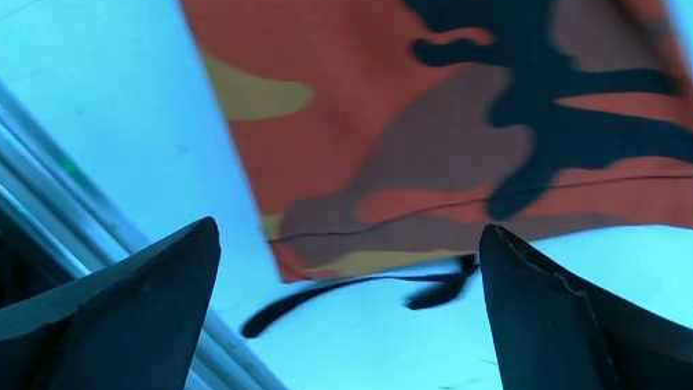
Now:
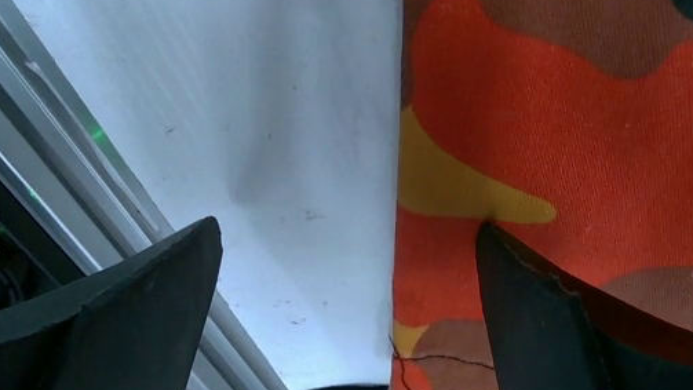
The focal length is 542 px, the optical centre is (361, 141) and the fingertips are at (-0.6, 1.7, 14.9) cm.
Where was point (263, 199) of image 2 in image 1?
[152, 142]
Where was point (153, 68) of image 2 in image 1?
[60, 70]
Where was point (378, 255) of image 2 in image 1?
[231, 161]
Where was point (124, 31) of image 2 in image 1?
[38, 50]
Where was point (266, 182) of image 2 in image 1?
[147, 124]
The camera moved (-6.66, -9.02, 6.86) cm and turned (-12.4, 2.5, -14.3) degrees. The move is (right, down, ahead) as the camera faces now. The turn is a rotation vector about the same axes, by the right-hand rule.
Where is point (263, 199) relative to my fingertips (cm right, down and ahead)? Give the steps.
Same point in image 1: (152, 142)
Lens distortion: small
Corrected for the turn = (152, 142) rotated by (12.4, -2.5, 14.3) degrees = (138, -35)
Disparity in y = -35 - 199 = -234 px
Pixels from centre = -35 - 141 = -176 px
Depth = (focal length × move down - pixels from centre × move ahead) / disparity = (542 × (-9.02) - (-176) × 6.86) / (-234) = (-4888.84 - (-1207.36)) / (-234) = -3681.48 / (-234) = 15.7 cm
Right of the camera = (x - centre x) × depth / focal length = (263 - 361) × 15.7 / 542 = -2.8 cm
Down from the camera = (y - centre y) × depth / focal length = (199 - 141) × 15.7 / 542 = 1.7 cm
From the fingertips = (right, down, depth) - fingertips = (-2.8, 1.7, 15.7) - (-0.6, 1.7, 14.9) = (-2.2, 0.0, 0.8) cm
Would closing now pinch that exact spot? maybe
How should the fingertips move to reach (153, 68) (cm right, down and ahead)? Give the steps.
Same point in image 1: (60, 70)
Lens distortion: small
Corrected for the turn = (60, 70) rotated by (12.4, -2.5, 14.3) degrees = (51, -142)
Disparity in y = -142 - 68 = -210 px
Pixels from centre = -142 - 141 = -283 px
Depth = (focal length × move down - pixels from centre × move ahead) / disparity = (542 × (-9.02) - (-283) × 6.86) / (-210) = (-4888.84 - (-1941.38)) / (-210) = -2947.46 / (-210) = 14.0 cm
Right of the camera = (x - centre x) × depth / focal length = (153 - 361) × 14.0 / 542 = -5.4 cm
Down from the camera = (y - centre y) × depth / focal length = (68 - 141) × 14.0 / 542 = -1.9 cm
From the fingertips = (right, down, depth) - fingertips = (-5.4, -1.9, 14.0) - (-0.6, 1.7, 14.9) = (-4.8, -3.6, -0.9) cm
Would closing now pinch that exact spot? no
